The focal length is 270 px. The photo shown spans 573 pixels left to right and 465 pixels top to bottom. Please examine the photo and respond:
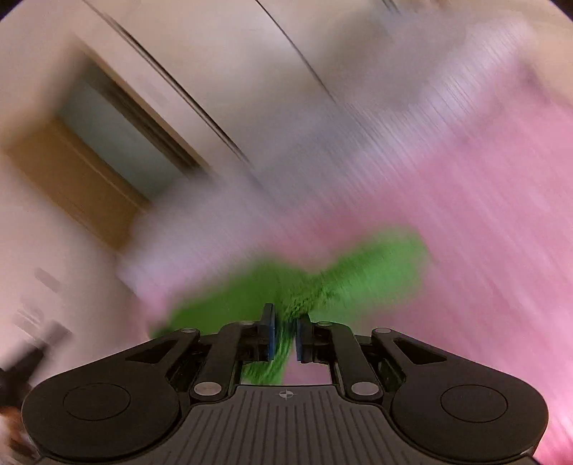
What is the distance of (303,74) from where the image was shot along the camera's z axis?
5.688ft

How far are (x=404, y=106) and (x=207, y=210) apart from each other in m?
0.829

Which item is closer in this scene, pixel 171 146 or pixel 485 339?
pixel 485 339

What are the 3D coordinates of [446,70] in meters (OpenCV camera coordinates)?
(0.455, -0.514, 0.537)

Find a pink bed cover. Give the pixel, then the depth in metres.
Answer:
(484,215), 0.493 metres

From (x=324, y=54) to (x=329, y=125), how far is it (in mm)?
1337

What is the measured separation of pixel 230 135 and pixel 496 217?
2.047m

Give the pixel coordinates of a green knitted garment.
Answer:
(344,279)

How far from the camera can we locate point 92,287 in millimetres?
1641

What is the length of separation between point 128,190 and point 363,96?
2.260 meters

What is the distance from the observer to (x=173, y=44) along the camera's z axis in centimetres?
143.1

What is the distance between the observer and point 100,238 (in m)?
1.717

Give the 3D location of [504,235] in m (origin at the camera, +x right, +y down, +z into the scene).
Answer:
(0.465, -0.031, 0.437)

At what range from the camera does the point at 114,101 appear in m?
2.258

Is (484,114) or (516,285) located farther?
(484,114)

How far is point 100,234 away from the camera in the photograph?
5.708 feet

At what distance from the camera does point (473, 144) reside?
601mm

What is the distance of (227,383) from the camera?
0.060 m
